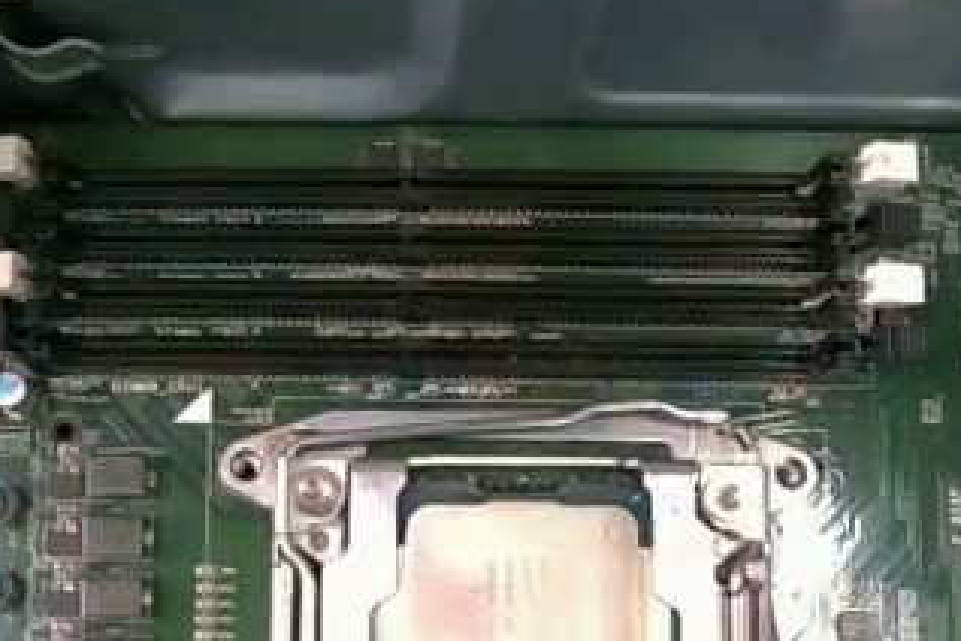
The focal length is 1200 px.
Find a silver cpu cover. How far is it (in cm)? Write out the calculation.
Position in the image: (521, 594)
Endpoints: (276, 633), (772, 633)
Apparent span = 772 - 276 = 496 px
Actual span: about 8.2 cm
Depth = focal length * actual span / apparent span = 1200 * 8.2 / 496 = 19.8 cm
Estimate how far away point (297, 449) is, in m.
0.205
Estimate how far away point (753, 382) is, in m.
0.208
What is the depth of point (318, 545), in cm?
20.3
